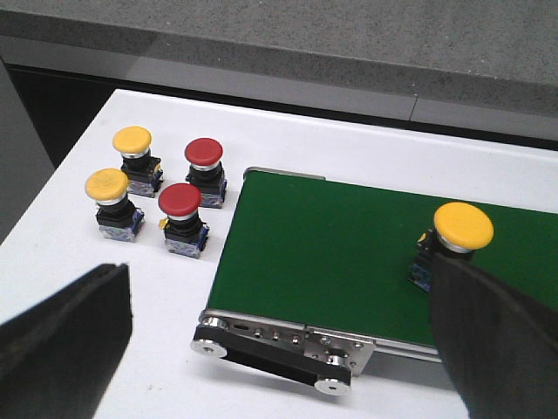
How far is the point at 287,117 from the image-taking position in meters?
0.59

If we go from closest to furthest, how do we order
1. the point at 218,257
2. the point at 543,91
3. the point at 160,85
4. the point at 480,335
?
the point at 480,335, the point at 218,257, the point at 543,91, the point at 160,85

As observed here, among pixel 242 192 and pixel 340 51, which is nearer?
pixel 242 192

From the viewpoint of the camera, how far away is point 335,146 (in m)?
0.56

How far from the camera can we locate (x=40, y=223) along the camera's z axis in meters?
0.46

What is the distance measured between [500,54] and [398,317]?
38.0cm

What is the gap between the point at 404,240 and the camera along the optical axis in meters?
0.37

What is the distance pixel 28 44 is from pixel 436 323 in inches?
26.20

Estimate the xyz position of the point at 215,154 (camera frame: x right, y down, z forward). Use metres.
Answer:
(-0.064, -0.038, 0.429)

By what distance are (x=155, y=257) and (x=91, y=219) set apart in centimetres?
9.0

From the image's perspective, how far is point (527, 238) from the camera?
380 millimetres

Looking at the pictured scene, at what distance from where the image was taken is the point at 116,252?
436 mm

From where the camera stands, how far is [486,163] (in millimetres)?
544

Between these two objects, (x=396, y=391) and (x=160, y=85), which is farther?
(x=160, y=85)

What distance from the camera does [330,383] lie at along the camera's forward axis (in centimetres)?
31.8

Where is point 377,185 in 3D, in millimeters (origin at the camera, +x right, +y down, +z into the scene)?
(116, -8, 513)

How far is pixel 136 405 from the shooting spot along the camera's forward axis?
1.127 ft

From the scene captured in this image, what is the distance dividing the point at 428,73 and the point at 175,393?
430 mm

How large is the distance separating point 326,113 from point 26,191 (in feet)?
2.12

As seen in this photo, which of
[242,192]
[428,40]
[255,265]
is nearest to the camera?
[255,265]

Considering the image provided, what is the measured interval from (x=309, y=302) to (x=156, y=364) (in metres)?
0.14

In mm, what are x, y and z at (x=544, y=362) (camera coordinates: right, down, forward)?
(41, 26, 66)

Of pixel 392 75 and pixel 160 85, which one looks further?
pixel 160 85
